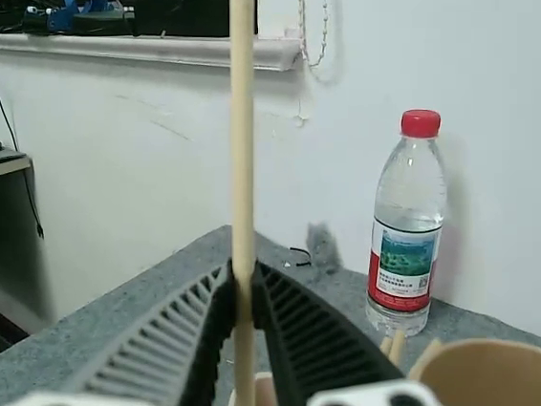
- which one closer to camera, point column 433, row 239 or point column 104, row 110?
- Point column 433, row 239
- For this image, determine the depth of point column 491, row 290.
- About 455 millimeters
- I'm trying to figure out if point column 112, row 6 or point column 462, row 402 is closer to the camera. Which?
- Point column 462, row 402
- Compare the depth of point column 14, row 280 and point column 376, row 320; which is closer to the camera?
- Point column 376, row 320
